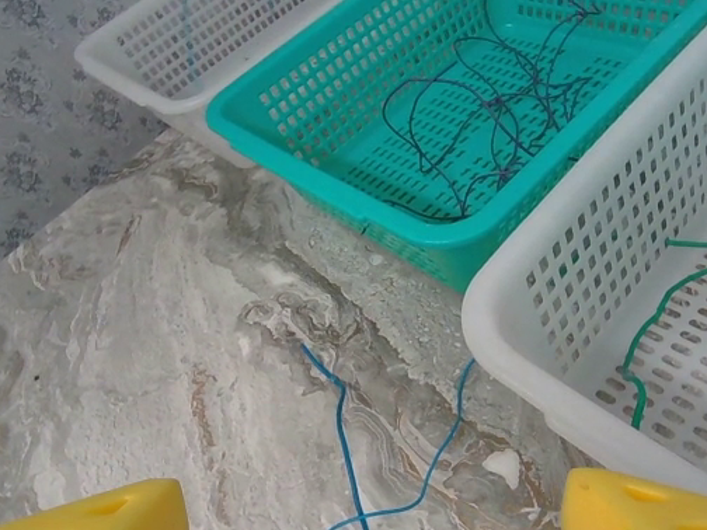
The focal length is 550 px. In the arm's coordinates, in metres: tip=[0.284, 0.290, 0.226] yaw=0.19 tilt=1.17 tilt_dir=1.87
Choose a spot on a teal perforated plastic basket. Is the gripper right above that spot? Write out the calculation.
Teal perforated plastic basket: at (337, 185)
Where the gripper would land: below the image
Offset right in the image ≈ -0.042 m
Offset up in the image ≈ 0.214 m
Image right, in the arm's axes = (cos(yaw), sin(yaw)) = (cos(0.19), sin(0.19)) = (0.982, 0.189)
Image up, in the arm's axes = (-sin(yaw), cos(yaw)) = (-0.189, 0.982)
Move = offset right × image right + offset up × image up = -0.042 × (0.982, 0.189) + 0.214 × (-0.189, 0.982) = (-0.082, 0.202) m
New position = tip + move = (0.284, 0.290) + (-0.082, 0.202) = (0.202, 0.492) m
Length of the move = √((-0.082)² + 0.202²) = 0.218 m
Lined up (within 0.02 m)? 0.218 ≥ 0.02, so no
